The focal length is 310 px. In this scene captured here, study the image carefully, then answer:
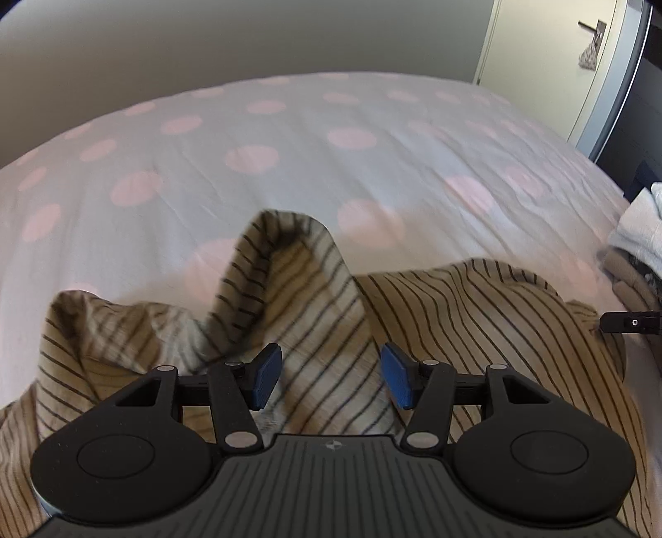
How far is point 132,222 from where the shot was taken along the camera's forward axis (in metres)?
0.271

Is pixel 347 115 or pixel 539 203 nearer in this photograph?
pixel 539 203

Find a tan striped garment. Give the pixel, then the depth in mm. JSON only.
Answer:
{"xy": [475, 314], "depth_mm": 219}

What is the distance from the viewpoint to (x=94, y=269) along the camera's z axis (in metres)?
0.230

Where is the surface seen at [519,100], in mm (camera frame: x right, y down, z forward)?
(1049, -980, 1309)

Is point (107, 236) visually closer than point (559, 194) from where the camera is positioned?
Yes

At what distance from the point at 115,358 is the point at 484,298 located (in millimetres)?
280

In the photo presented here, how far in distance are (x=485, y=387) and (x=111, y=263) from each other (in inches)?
11.88

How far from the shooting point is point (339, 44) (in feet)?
3.434

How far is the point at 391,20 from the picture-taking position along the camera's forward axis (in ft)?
3.315

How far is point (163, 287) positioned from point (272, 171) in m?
0.182

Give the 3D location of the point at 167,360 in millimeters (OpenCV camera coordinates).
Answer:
(-108, 55, 175)

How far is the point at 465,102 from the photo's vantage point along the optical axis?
1.951ft

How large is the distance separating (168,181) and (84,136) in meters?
0.350

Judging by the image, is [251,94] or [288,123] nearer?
[288,123]

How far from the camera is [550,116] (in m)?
1.188

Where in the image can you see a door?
(596, 62)

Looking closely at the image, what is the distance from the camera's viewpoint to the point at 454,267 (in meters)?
0.255

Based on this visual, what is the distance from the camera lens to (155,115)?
45.2cm
